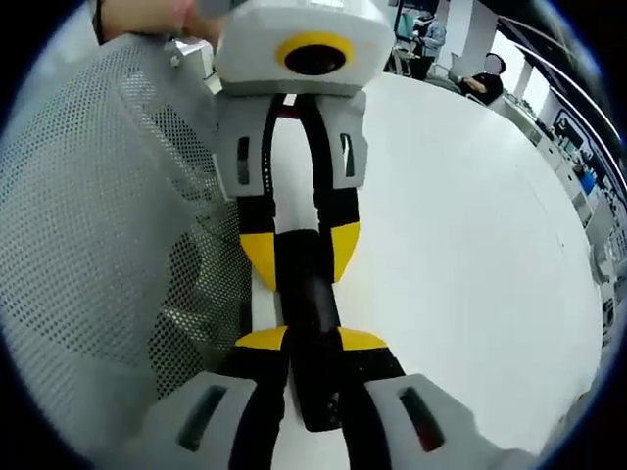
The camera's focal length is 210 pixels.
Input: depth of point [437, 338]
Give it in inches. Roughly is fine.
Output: 5 inches from the camera.
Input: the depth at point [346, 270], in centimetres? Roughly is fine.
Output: 17 centimetres or so.
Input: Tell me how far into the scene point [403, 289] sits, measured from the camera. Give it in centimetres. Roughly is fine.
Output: About 16 centimetres from the camera.
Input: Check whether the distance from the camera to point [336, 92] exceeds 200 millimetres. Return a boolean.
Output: False
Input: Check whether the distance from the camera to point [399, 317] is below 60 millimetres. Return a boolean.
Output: False
